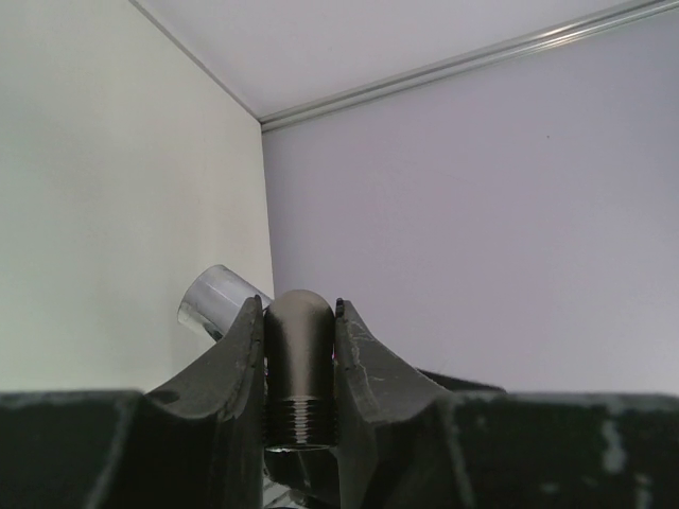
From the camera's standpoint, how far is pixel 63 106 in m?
0.486

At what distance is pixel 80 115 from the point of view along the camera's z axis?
1.667ft

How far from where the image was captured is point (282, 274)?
982 mm

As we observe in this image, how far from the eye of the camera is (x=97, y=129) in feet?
1.734

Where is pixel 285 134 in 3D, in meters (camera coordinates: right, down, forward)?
(-0.126, -0.278, 1.048)

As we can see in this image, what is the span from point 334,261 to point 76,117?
1.851 feet

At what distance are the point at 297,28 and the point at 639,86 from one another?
2.034 feet

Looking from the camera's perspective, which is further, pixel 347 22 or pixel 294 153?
pixel 294 153

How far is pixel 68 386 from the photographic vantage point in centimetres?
43.1

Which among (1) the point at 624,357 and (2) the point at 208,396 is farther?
(1) the point at 624,357

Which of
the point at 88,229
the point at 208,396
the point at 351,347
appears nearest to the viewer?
the point at 208,396

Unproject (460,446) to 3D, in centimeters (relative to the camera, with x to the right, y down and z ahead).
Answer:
(0.9, 1.5, 3.6)

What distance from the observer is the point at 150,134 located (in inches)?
24.61

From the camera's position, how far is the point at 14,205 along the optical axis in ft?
1.344

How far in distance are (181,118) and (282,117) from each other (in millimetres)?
361

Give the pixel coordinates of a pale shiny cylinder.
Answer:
(218, 301)

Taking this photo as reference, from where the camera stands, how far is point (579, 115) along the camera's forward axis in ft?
2.855

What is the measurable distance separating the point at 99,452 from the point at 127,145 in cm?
62.5
